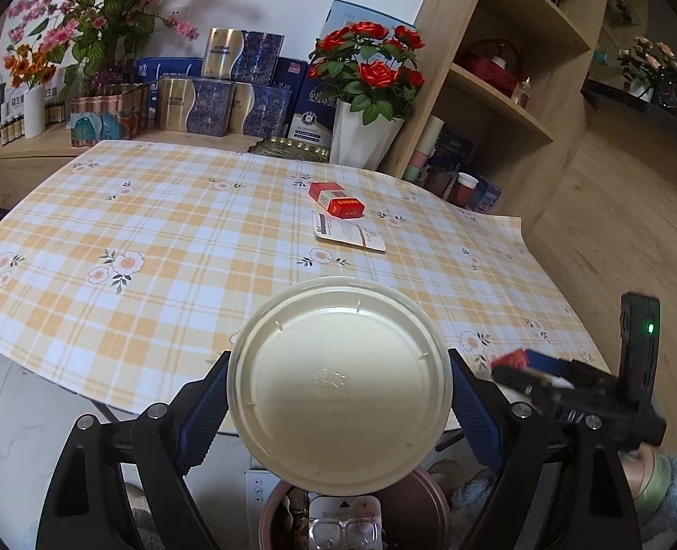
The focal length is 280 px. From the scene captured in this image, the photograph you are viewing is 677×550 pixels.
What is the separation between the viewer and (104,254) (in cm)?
24.2

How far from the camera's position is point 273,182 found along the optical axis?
490 millimetres

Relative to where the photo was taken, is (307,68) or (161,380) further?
(307,68)

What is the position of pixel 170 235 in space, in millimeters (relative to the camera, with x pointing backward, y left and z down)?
(-304, 206, -49)

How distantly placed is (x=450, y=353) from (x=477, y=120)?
1072 millimetres

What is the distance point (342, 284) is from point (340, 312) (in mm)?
11

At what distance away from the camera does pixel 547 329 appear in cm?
42.4

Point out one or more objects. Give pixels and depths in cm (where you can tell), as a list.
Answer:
- white card package [348,232]: 40.5 cm
- round cream plastic lid [340,384]: 10.2 cm
- red cigarette pack [337,200]: 44.9 cm
- orange plaid cloth [156,245]: 28.3 cm
- brown waste bin [426,499]: 30.8 cm
- clear blister pack [345,529]

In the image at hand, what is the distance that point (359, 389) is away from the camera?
10.1 centimetres

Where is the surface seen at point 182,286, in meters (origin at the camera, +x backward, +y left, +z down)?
(-0.257, 0.158, 0.012)

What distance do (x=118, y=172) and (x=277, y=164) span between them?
328mm

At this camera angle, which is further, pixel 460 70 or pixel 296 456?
pixel 460 70

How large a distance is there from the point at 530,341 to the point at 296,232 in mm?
405

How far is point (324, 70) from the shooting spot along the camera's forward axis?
49.0cm

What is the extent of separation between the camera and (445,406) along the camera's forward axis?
0.093 m

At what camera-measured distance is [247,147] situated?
0.672 m

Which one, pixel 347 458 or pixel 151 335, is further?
pixel 151 335

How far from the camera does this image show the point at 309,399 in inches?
3.86
